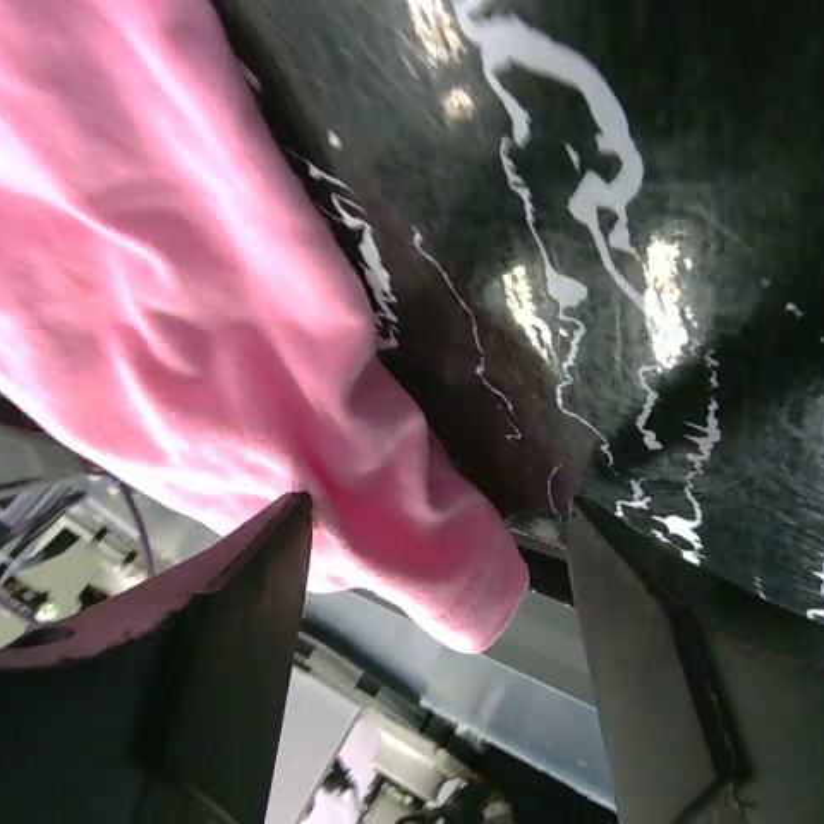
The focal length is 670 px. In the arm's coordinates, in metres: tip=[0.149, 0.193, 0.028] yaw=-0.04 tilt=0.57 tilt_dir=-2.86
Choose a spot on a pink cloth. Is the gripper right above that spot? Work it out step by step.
Pink cloth: pixel (105, 232)
Where the gripper would land: (484, 431)
Gap right in the image ≈ -0.063 m
Gap up in the image ≈ 0.056 m
Image right, in the arm's axes = (cos(yaw), sin(yaw)) = (cos(-0.04), sin(-0.04)) = (0.999, -0.040)
Image up, in the arm's axes = (-sin(yaw), cos(yaw)) = (0.040, 0.999)
Move = gap right × image right + gap up × image up = -0.063 × (0.999, -0.040) + 0.056 × (0.040, 0.999) = (-0.061, 0.058) m
Goal = tip + move = (0.149, 0.193) + (-0.061, 0.058) = (0.088, 0.251) m
Length of the move = √((-0.061)² + 0.058²) = 0.084 m
Lined up (within 0.02 m)? 0.084 ≥ 0.02, so no
